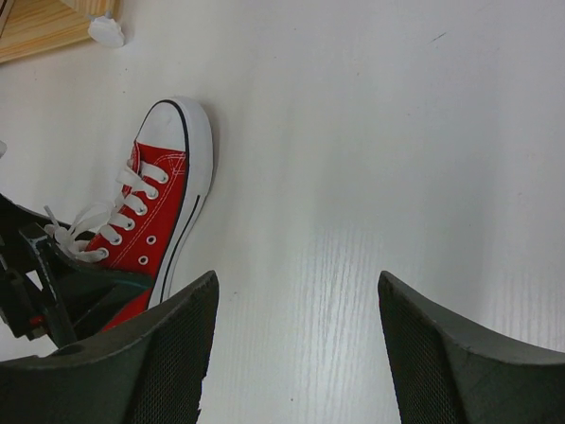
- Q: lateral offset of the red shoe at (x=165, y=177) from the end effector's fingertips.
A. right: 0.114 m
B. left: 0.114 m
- B
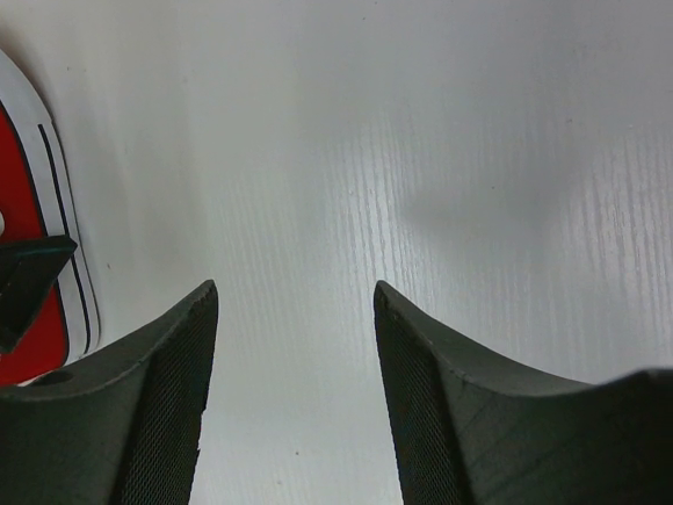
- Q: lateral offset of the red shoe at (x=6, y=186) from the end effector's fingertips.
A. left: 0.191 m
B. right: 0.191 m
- A
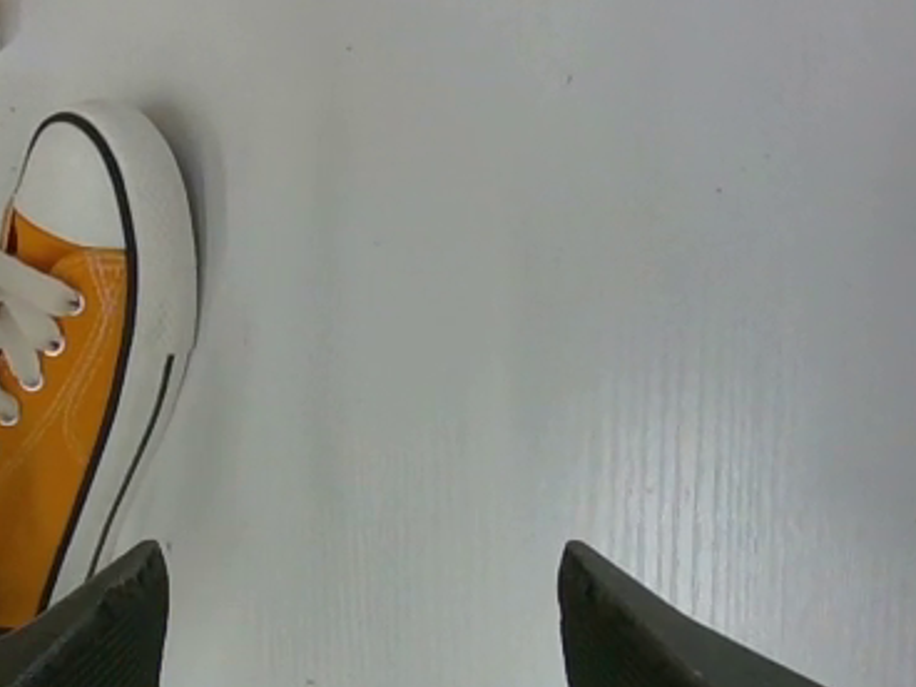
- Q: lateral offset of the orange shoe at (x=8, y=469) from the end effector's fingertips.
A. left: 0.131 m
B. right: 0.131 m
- A
